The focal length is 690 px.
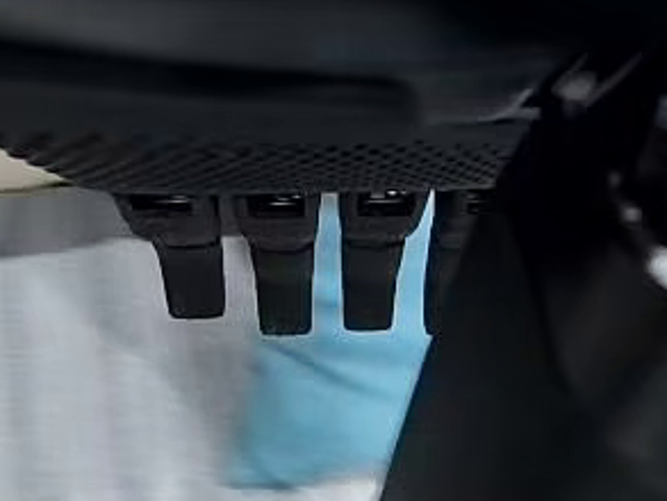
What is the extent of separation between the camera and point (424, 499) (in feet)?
0.22

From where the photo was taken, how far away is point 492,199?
2.61 inches

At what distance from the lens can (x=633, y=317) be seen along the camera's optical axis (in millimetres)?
51

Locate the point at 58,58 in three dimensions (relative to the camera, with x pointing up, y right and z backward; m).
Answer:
(0.017, -0.025, -0.063)

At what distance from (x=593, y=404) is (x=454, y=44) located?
0.03 m

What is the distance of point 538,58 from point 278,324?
116 millimetres

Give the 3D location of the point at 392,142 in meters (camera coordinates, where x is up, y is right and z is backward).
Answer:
(0.012, 0.006, -0.075)

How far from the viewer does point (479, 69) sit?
0.200ft

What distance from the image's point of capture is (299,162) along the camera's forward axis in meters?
0.08

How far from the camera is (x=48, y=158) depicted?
0.08 metres

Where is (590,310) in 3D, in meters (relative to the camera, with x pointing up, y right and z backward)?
(-0.005, 0.020, -0.053)

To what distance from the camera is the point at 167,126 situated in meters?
0.07

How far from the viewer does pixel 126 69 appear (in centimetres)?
6.4

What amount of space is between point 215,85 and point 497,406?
0.128 feet

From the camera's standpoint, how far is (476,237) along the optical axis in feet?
0.21

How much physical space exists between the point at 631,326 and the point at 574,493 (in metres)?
0.01
